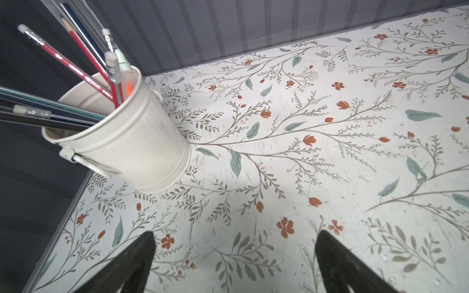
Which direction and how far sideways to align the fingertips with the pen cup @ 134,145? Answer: left by 9.7 centimetres
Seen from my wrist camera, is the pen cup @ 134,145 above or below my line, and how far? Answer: up by 1.6 centimetres
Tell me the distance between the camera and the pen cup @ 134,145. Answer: around 16.0 centimetres
